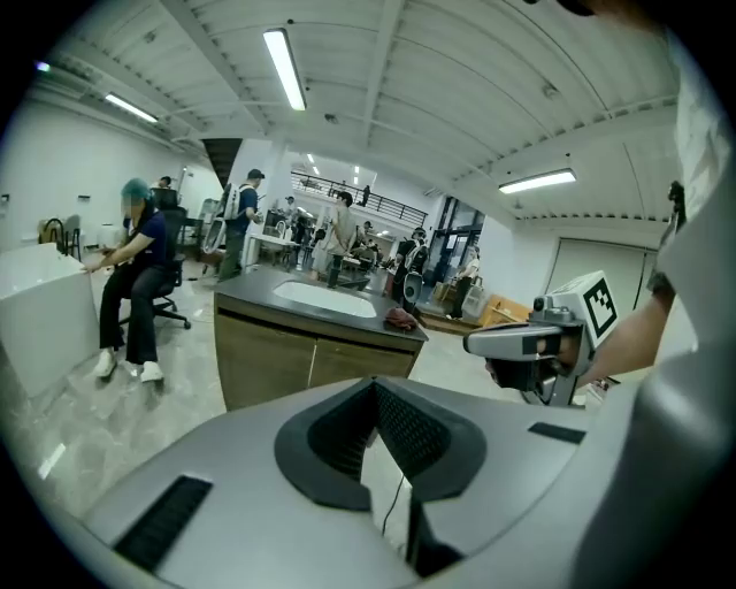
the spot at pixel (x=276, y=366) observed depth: 0.6 m.
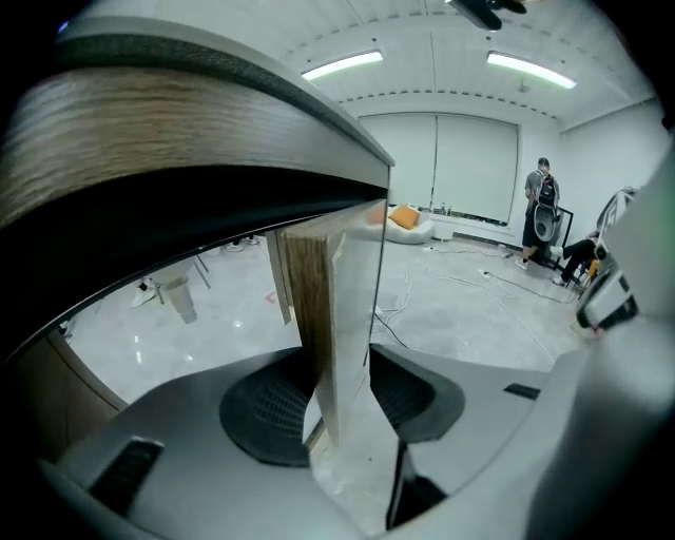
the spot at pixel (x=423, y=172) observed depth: 2.9 m.
